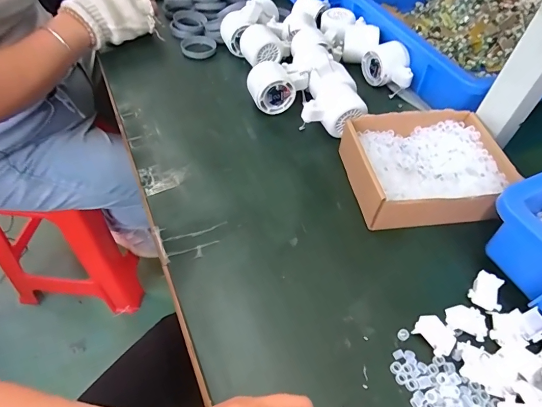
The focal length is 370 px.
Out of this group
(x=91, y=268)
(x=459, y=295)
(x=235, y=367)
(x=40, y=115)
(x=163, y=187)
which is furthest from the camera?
(x=91, y=268)

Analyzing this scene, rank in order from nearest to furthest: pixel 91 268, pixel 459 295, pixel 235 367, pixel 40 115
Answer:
1. pixel 235 367
2. pixel 459 295
3. pixel 40 115
4. pixel 91 268

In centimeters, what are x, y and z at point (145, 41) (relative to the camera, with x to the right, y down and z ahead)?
(-21.0, -27.0, 61.2)

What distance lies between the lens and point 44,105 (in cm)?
64.6

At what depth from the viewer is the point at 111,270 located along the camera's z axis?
105.6 centimetres

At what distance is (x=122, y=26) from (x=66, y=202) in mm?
334

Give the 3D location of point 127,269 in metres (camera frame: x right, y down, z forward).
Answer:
(-0.423, 0.194, 1.079)

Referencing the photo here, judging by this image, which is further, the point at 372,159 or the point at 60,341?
the point at 60,341

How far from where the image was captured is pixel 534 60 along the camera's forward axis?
1.234 feet

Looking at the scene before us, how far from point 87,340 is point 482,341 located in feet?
3.51

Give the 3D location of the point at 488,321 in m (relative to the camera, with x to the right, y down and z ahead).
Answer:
(0.202, 0.109, 0.339)

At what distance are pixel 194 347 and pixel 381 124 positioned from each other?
336mm

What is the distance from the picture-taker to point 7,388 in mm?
313

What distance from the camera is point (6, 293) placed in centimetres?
109.3

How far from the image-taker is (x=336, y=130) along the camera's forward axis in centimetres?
48.4

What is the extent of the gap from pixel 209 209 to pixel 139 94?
9.77 inches

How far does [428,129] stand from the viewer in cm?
46.3

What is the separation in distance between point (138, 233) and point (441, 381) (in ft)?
2.92

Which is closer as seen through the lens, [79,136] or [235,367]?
[235,367]

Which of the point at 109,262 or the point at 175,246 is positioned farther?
the point at 109,262

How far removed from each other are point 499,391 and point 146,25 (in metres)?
0.66

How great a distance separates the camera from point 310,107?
468mm

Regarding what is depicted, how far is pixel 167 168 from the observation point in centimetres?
44.7
